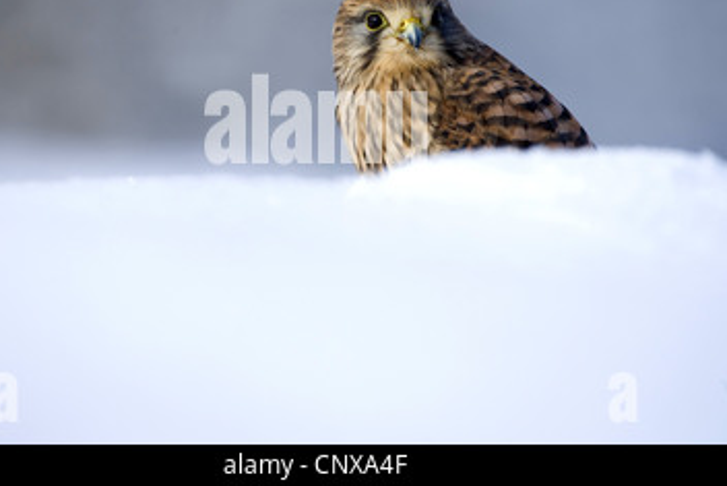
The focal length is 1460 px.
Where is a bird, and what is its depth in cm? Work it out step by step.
Location: (430, 81)
Edges: (333, 34), (591, 147)
Size in pixels = √((591 − 333)² + (147 − 34)²) = 282 px
Physical size ≈ 9.5 cm
Depth = focal length × physical size ÷ size in pixels = 1460 × 9.5 ÷ 282 = 49.2 cm
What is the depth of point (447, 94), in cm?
48.5
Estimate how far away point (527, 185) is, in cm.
38.0
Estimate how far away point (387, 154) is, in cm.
48.8
